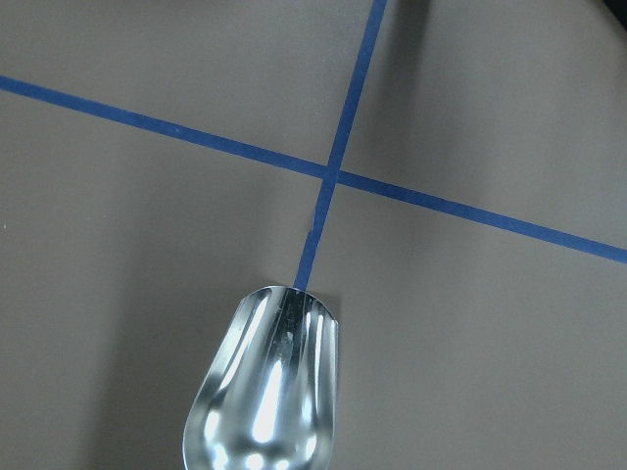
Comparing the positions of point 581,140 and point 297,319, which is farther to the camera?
point 581,140

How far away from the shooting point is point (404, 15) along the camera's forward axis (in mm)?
339

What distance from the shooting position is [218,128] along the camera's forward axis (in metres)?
0.33

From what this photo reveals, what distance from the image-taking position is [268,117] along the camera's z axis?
1.098 feet

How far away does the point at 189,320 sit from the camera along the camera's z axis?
0.33 metres

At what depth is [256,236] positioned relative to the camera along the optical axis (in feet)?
1.09

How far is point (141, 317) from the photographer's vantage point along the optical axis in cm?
33.0

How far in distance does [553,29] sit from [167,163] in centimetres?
30.6

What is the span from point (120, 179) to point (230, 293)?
115 mm

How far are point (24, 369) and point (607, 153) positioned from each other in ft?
1.51

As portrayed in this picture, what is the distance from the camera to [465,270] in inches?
13.25

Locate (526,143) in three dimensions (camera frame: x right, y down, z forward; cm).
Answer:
(15.9, -6.8, 33.9)

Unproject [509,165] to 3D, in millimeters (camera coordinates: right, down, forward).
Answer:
(146, -51, 339)

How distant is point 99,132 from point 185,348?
6.68 inches

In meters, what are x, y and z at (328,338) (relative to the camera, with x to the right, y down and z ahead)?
(0.010, 0.074, 0.320)

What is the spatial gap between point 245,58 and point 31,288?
0.23 m

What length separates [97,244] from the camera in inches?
12.98

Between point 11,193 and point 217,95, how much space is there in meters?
0.17

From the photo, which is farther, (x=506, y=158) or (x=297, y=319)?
(x=506, y=158)

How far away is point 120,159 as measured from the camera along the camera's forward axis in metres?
0.33
